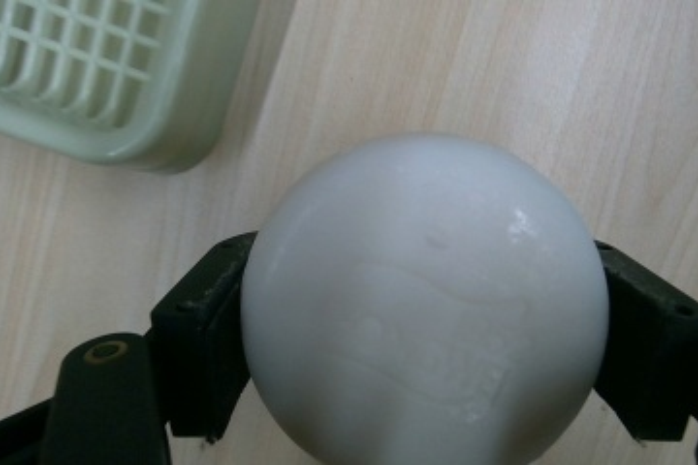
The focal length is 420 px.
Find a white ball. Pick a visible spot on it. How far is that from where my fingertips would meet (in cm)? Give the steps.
Where the fingertips would meet: at (408, 260), depth ≈ 11.4 cm
White ball: at (425, 295), depth ≈ 6.5 cm
Ahead = object depth − fingertip depth = 6.5 − 11.4 = -4.9 cm
Right of the fingertips ≈ -0.1 cm
Down from the fingertips ≈ 0.2 cm
Straight-line distance = √(ahead² + right² + down²) = √((-4.9)² + (-0.1)² + 0.2²) = 4.9 cm
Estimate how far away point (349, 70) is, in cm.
13.6
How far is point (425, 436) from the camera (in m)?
0.067
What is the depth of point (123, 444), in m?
0.048
